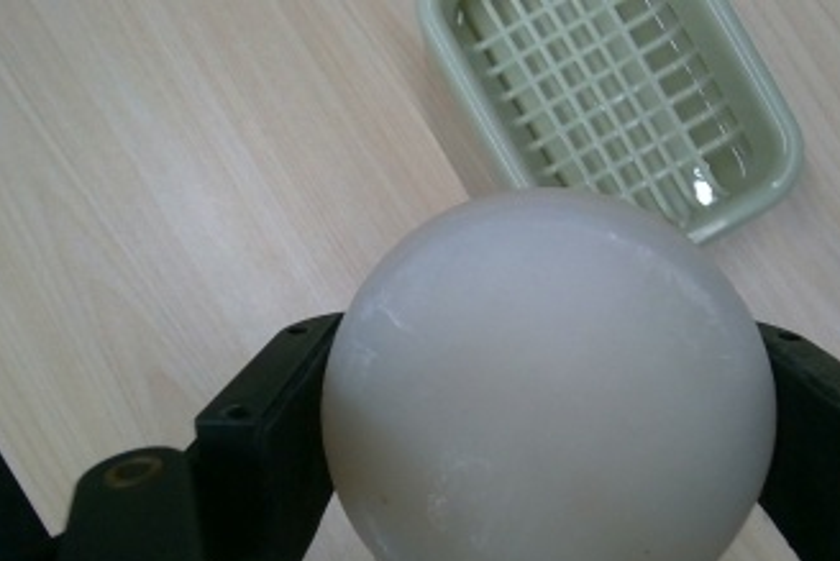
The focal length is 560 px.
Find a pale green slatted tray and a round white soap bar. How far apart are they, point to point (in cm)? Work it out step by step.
Pale green slatted tray: pixel (621, 101), depth ≈ 19.1 cm
Round white soap bar: pixel (549, 408), depth ≈ 7.3 cm
Difference across the image ≈ 9.3 cm
Depth difference = 19.1 - 7.3 = 11.8 cm
Straight-line distance = sqrt(difference across the image^2 + depth difference^2) = sqrt(9.3^2 + 11.8^2) = 15.0 cm
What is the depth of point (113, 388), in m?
0.214
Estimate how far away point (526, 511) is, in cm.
7.5
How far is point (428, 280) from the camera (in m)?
0.075
